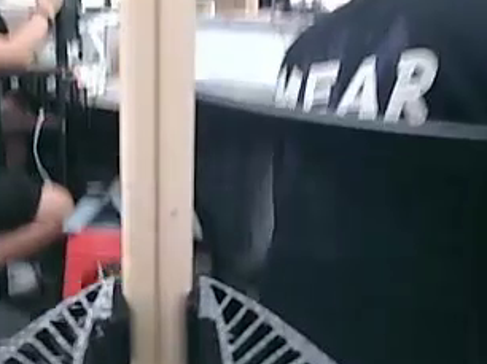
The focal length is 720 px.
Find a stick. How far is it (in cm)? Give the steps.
Location: (159, 38)
Endpoints: (123, 181), (193, 181)
Size in pixels = 193 − 123 = 70 px
Real size ≈ 1.2 cm
Depth = focal length × real size ÷ size in pixels = 720 × 1.2 ÷ 70 = 12.3 cm
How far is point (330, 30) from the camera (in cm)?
75.6
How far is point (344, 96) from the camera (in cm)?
70.0
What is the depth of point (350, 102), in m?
0.692
